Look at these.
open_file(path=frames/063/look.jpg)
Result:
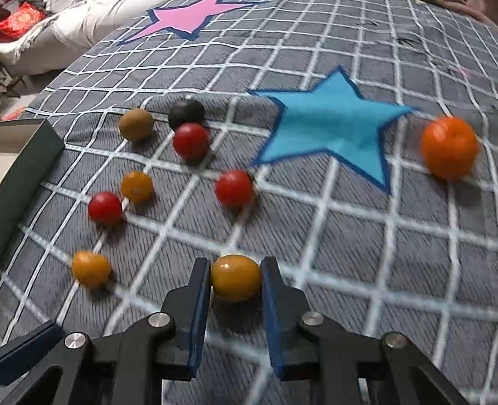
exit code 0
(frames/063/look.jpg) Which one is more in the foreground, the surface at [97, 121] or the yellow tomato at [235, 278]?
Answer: the yellow tomato at [235, 278]
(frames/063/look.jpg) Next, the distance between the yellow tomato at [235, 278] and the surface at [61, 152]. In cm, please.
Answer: 21.3 cm
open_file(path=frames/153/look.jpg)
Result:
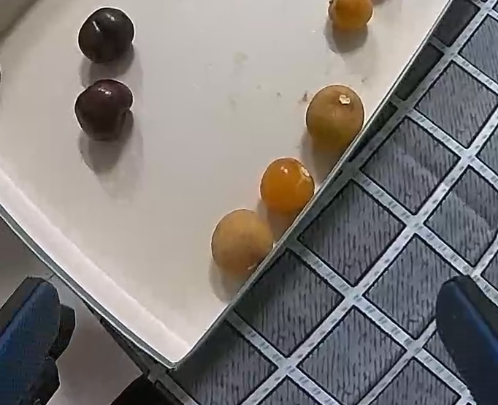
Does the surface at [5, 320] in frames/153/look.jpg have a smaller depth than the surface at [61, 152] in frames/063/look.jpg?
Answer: yep
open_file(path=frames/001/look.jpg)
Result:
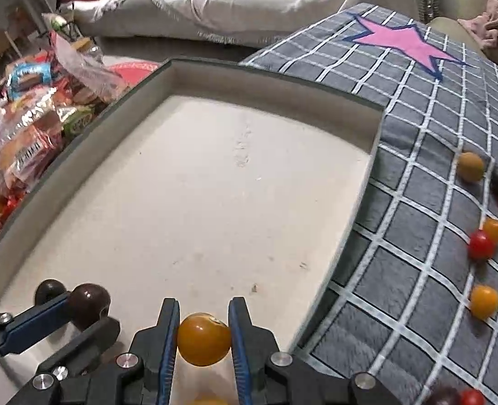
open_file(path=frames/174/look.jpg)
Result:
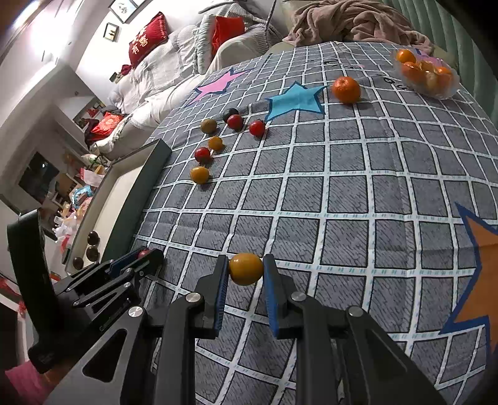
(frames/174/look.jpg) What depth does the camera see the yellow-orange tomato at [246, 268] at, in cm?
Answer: 11.0 cm
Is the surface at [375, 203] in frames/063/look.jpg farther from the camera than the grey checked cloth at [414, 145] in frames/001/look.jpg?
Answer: nope
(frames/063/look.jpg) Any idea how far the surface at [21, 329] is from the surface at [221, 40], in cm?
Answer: 32.9 cm
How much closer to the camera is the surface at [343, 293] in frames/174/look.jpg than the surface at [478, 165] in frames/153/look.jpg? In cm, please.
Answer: 9.3 cm
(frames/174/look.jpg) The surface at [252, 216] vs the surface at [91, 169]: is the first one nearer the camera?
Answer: yep
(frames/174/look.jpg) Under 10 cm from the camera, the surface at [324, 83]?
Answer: nope
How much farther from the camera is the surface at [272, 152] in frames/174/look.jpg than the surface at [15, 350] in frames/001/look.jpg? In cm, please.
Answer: 11.3 cm
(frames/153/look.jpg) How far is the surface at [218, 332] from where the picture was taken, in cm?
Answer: 19.7 cm
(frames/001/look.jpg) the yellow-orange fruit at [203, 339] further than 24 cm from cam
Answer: nope
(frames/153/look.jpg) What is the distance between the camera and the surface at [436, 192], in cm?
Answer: 19.9 cm
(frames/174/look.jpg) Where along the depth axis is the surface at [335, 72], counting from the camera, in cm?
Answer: 24.5 cm
